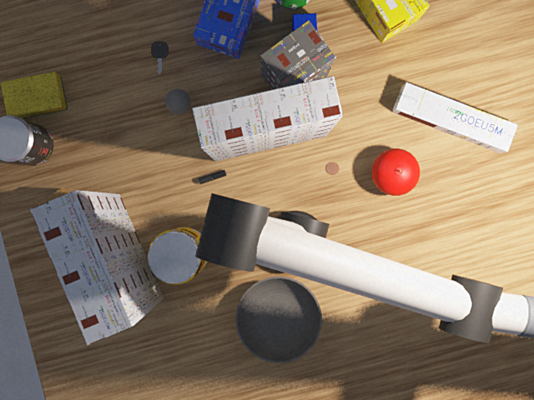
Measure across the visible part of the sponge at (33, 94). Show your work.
True size ≈ 6.0 cm
Edges: (30, 77), (38, 115)
Size in pixels = √((38 − 30)² + (115 − 77)²) = 39 px
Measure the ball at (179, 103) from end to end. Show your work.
True size ≈ 3.8 cm
Edges: (168, 92), (186, 110)
Size in pixels = √((186 − 168)² + (110 − 92)²) = 25 px
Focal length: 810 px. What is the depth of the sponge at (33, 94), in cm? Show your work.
Distance from the camera = focal length × true size / size in pixels = 810 × 6.0 / 39 = 124.6 cm
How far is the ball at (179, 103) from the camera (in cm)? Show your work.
Distance from the camera = focal length × true size / size in pixels = 810 × 3.8 / 25 = 123.1 cm
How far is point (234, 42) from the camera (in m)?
1.21
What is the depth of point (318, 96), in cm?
98.5
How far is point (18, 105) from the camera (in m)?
1.24
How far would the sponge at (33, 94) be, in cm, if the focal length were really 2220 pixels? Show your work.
Distance from the camera = focal length × true size / size in pixels = 2220 × 6.0 / 39 = 341.5 cm
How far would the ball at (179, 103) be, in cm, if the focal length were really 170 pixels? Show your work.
Distance from the camera = focal length × true size / size in pixels = 170 × 3.8 / 25 = 25.8 cm
